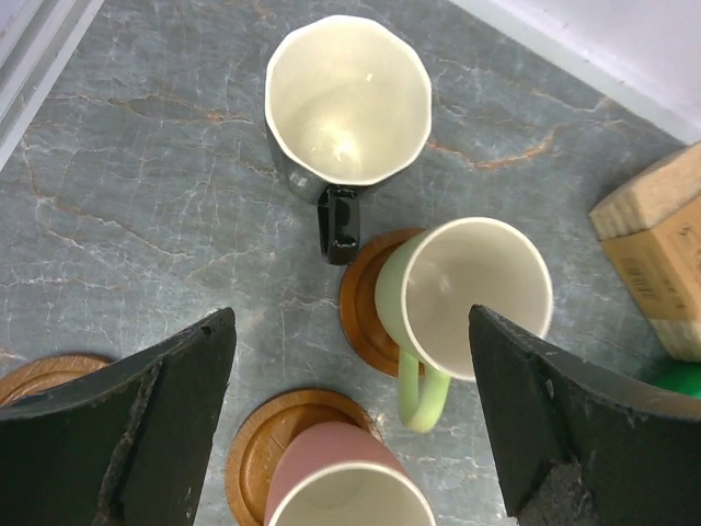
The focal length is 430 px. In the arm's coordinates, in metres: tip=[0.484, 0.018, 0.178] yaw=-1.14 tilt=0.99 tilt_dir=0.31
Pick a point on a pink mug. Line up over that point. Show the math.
Pink mug: pixel (362, 488)
Where the gripper would land: (310, 317)
Error right in the picture ≈ 0.033 m
Error up in the picture ≈ -0.112 m
Picture right, in the arm's axes = (cos(yaw), sin(yaw)) = (cos(-1.14), sin(-1.14)) = (0.418, -0.909)
Picture up, in the arm's axes = (-sin(yaw), cos(yaw)) = (0.909, 0.418)
Move = error right × picture right + error up × picture up = 0.033 × (0.418, -0.909) + (-0.112) × (0.909, 0.418) = (-0.088, -0.077) m
Target = tip + move = (0.484, 0.018) + (-0.088, -0.077) = (0.396, -0.059) m
Length of the move = √((-0.088)² + (-0.077)²) = 0.117 m
Already lined up (within 0.02 m)? 0.117 ≥ 0.02, so no
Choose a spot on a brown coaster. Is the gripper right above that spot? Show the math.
Brown coaster: pixel (264, 437)
Where the gripper would land: (310, 317)
Error right in the picture ≈ -0.030 m
Error up in the picture ≈ -0.081 m
Picture right, in the arm's axes = (cos(yaw), sin(yaw)) = (cos(-1.14), sin(-1.14)) = (0.418, -0.909)
Picture up, in the arm's axes = (-sin(yaw), cos(yaw)) = (0.909, 0.418)
Move = error right × picture right + error up × picture up = -0.030 × (0.418, -0.909) + (-0.081) × (0.909, 0.418) = (-0.086, -0.007) m
Target = tip + move = (0.484, 0.018) + (-0.086, -0.007) = (0.398, 0.011) m
Length of the move = √((-0.086)² + (-0.007)²) = 0.086 m
Lined up (within 0.02 m)? 0.086 ≥ 0.02, so no
